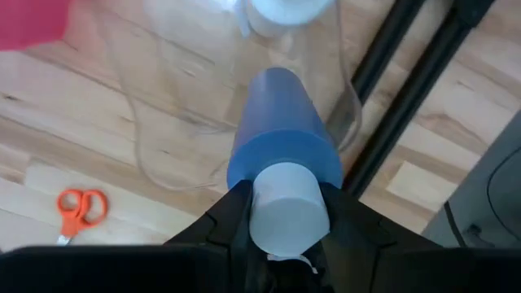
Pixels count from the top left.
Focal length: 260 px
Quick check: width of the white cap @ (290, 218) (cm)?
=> 2.4 cm
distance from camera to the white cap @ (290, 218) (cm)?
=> 8.5 cm
